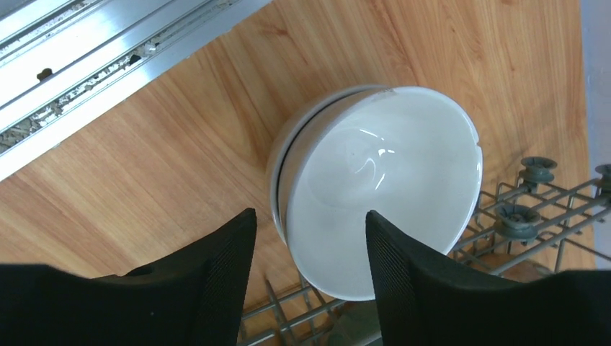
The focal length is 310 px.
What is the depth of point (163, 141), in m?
0.190
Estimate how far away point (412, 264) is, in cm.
8.1
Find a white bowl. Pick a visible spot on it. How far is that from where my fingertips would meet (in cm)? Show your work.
Where the fingertips would meet: at (309, 215), depth ≈ 14.9 cm
White bowl: at (385, 153), depth ≈ 19.5 cm
Ahead = object depth - fingertip depth = 19.5 - 14.9 = 4.6 cm
Right of the fingertips ≈ 4.7 cm
Down from the fingertips ≈ -3.3 cm
Total distance = √(ahead² + right² + down²) = √(4.6² + 4.7² + (-3.3)²) = 7.4 cm
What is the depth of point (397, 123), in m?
0.175
